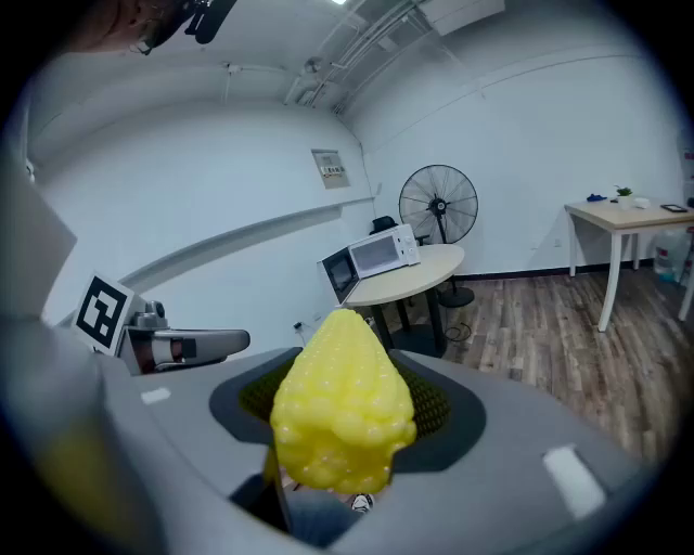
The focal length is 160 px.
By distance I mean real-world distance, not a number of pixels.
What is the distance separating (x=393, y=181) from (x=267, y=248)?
1843 mm

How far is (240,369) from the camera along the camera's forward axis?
0.218 feet

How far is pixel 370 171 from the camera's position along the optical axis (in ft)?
7.36

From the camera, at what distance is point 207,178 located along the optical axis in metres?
1.04

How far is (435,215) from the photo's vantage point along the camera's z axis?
4.900 ft

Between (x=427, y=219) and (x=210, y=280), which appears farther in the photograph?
(x=427, y=219)

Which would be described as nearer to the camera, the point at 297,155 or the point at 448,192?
the point at 448,192

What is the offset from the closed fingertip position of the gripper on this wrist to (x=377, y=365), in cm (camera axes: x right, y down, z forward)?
(2.4, 0.1, -2.1)

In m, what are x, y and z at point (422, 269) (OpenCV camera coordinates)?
(0.416, -0.018, 0.877)

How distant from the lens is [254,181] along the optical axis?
4.295 feet

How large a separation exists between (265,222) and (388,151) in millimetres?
1864

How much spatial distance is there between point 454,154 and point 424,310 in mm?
1794

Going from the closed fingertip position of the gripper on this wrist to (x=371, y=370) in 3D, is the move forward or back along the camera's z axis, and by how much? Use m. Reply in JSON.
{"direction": "back", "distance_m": 0.025}

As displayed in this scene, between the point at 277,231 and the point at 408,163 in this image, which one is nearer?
the point at 277,231

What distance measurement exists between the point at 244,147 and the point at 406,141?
1877 millimetres

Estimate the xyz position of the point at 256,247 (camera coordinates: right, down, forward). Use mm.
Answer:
(-881, -239, 1443)

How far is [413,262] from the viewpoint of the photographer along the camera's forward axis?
98.1 centimetres

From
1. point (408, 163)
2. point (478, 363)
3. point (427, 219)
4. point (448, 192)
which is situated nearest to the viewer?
point (478, 363)

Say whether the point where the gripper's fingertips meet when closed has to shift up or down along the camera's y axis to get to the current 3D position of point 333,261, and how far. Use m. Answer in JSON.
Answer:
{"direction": "up", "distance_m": 0.110}

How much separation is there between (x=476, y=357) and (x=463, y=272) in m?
1.27

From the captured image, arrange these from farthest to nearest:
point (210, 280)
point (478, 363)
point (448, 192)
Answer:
1. point (448, 192)
2. point (210, 280)
3. point (478, 363)

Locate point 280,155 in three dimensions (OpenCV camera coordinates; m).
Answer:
(-0.726, -1.250, 1.458)

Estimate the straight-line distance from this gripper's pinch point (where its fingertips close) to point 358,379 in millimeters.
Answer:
34

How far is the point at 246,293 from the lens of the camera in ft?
4.48

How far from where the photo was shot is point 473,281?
179.2 centimetres

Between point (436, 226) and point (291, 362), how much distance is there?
1.85 metres

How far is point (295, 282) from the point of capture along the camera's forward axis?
1667 mm
